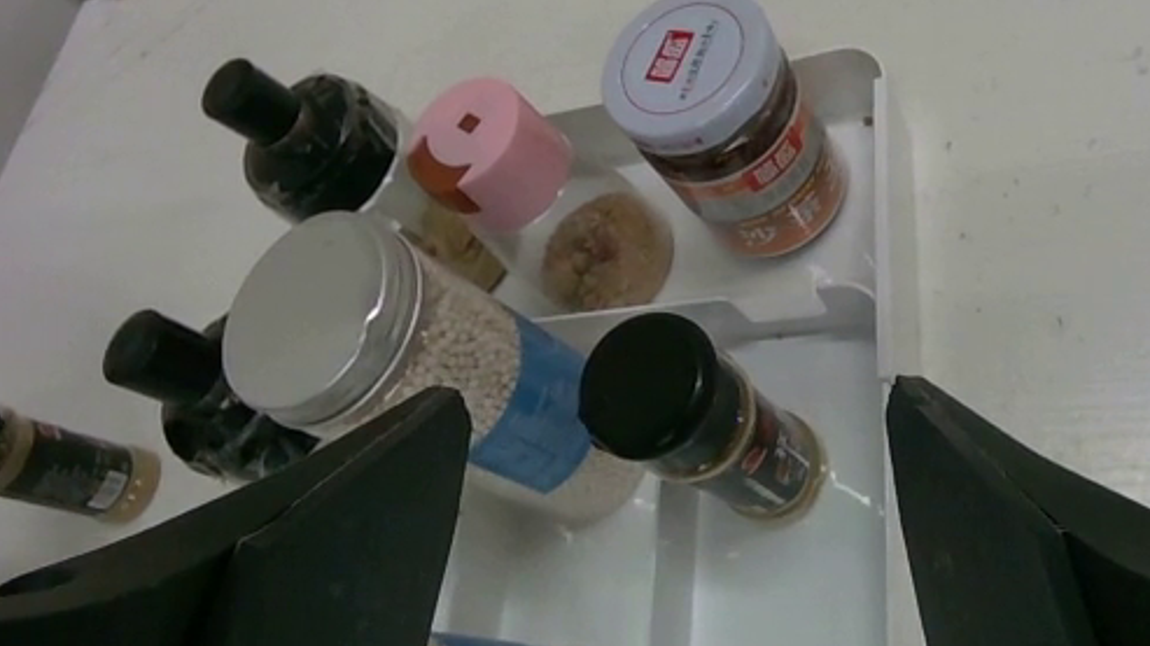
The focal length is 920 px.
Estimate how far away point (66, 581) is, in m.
0.074
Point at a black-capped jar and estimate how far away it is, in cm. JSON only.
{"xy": [668, 404], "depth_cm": 23.7}
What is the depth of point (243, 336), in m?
0.246
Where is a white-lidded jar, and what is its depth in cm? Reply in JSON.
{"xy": [346, 323], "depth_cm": 23.2}
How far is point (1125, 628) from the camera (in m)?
0.064
